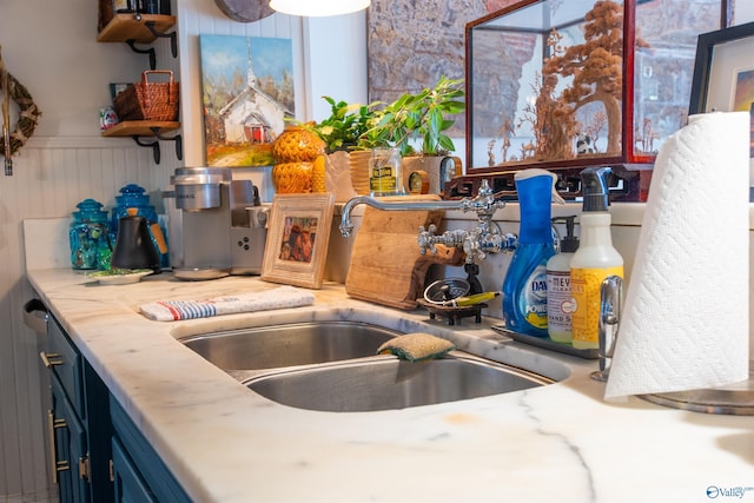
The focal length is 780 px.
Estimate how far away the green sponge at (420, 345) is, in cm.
125.5
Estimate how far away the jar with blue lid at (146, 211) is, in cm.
293.4
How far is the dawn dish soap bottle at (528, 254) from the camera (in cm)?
120.5
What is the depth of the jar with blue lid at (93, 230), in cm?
280.3
